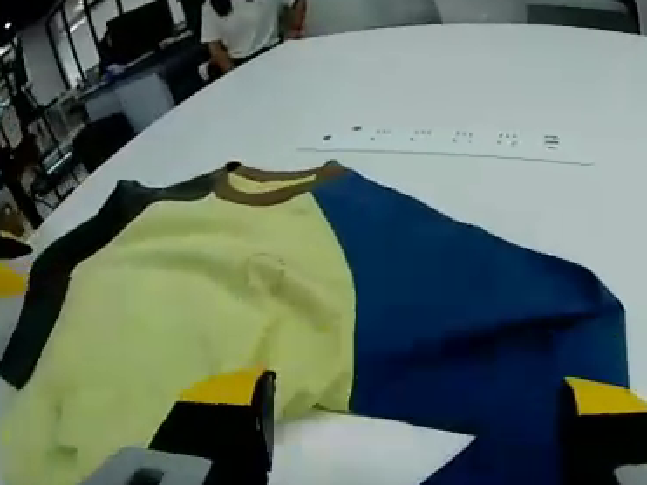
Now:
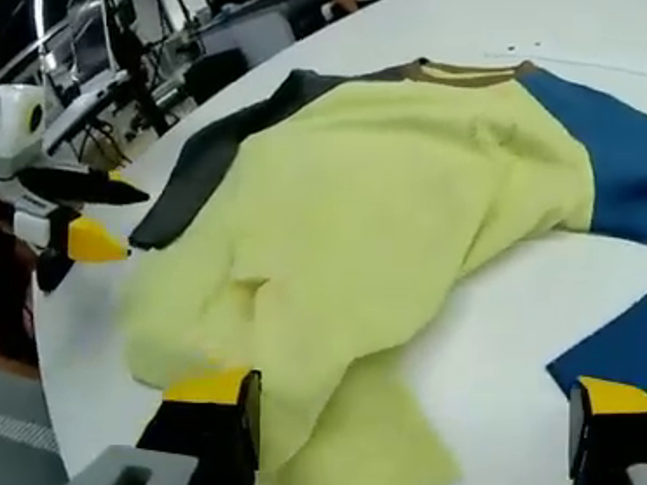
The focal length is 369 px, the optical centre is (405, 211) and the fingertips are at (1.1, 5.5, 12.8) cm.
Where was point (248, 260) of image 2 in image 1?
[70, 419]
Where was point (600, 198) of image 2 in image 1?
[363, 368]
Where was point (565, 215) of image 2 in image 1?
[319, 394]
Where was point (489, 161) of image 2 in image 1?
[258, 314]
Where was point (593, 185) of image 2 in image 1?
[353, 352]
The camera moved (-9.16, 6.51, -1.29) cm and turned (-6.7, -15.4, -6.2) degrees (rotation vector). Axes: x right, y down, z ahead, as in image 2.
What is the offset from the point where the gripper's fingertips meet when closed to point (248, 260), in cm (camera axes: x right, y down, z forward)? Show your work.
In image 1: (70, 419)
Lens distortion: too large to triangulate
Depth by eye ~ 22.8 cm
Right of the camera ~ -10.5 cm
Down from the camera ~ 3.3 cm
Offset = (right, down, depth) - fingertips = (-10.5, 3.3, 22.8) - (1.1, 5.5, 12.8) = (-11.6, -2.2, 10.0) cm
Between the fingers? no
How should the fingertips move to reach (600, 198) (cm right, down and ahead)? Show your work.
In image 1: (363, 368)
Lens distortion: too large to triangulate
Depth by eye ~ 18.8 cm
Right of the camera ~ 11.0 cm
Down from the camera ~ -0.8 cm
Offset = (right, down, depth) - fingertips = (11.0, -0.8, 18.8) - (1.1, 5.5, 12.8) = (9.9, -6.3, 6.0) cm
Between the fingers? no
